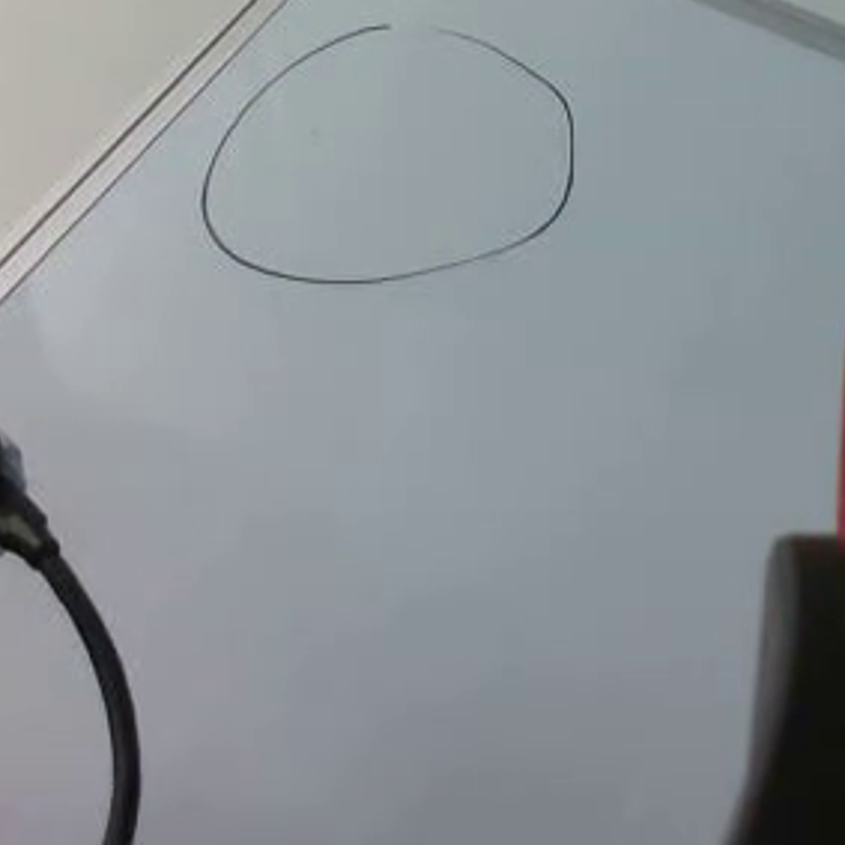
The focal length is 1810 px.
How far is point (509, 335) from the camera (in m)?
0.61
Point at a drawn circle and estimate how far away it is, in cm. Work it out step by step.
Position in the image: (404, 150)
Endpoints: (216, 153), (571, 153)
Size in pixels = 571 - 216 = 355 px
Real size ≈ 12.8 cm
Depth = focal length · real size / size in pixels = 1810 · 12.8 / 355 = 65.3 cm
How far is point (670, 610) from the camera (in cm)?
54.7
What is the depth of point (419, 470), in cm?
57.4
